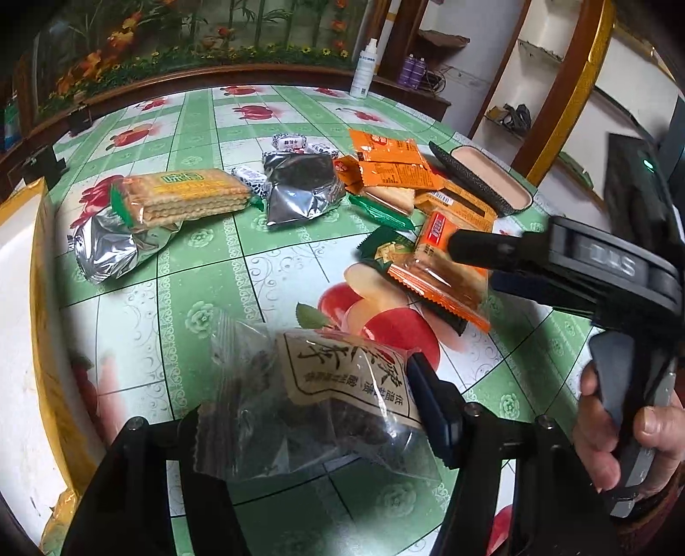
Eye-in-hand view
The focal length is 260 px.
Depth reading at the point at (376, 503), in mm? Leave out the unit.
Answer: 89
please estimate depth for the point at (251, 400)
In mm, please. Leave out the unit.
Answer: 75
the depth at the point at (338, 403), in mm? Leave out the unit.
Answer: 76
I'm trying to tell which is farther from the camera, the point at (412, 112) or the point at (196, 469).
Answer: point at (412, 112)
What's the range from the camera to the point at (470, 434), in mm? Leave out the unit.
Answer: 64
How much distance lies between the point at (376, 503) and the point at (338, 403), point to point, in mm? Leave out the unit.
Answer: 69
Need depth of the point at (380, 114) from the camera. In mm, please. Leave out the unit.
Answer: 477
